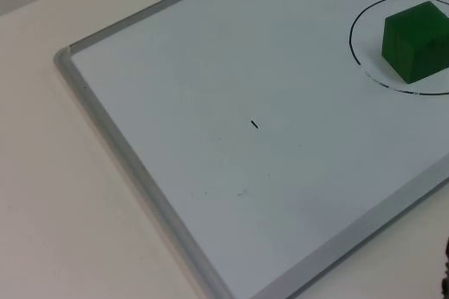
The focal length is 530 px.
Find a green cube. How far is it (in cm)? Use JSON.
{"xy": [420, 36], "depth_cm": 48.6}
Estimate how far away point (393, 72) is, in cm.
52.9
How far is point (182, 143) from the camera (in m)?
0.501
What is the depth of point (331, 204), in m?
0.441
